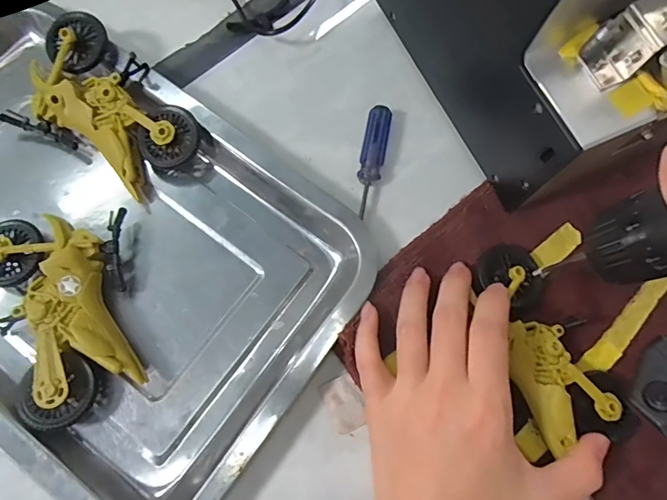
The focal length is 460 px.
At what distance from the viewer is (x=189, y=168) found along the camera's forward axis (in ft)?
0.929

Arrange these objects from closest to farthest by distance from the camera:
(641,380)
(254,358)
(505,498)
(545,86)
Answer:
(641,380) → (505,498) → (545,86) → (254,358)

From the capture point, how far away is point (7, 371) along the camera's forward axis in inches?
9.34

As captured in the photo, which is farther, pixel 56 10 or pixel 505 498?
pixel 56 10

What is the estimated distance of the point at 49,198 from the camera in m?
0.268

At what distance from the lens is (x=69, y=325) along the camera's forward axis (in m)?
0.232

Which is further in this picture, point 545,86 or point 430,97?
point 430,97

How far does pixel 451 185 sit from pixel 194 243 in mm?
166

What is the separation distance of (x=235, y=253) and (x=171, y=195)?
0.054 meters

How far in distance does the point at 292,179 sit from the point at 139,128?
96mm

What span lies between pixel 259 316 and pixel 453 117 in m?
0.180

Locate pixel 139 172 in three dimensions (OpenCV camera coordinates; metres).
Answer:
(-0.117, -0.047, 0.272)

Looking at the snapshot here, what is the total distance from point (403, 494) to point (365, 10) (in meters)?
0.306

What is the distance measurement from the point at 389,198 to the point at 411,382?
119mm

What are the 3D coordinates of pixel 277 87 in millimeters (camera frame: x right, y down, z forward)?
(-38, -110, 310)

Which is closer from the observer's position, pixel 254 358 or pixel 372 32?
pixel 254 358

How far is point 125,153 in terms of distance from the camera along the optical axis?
0.880 feet

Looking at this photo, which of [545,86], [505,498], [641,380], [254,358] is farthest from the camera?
[254,358]

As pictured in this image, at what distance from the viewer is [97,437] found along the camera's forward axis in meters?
0.234

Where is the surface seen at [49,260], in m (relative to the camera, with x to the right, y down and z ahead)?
(-0.156, 0.006, 0.245)

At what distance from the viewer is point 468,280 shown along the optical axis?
262 mm

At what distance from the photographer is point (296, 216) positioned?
281 millimetres

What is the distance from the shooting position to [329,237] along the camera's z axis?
27.5cm
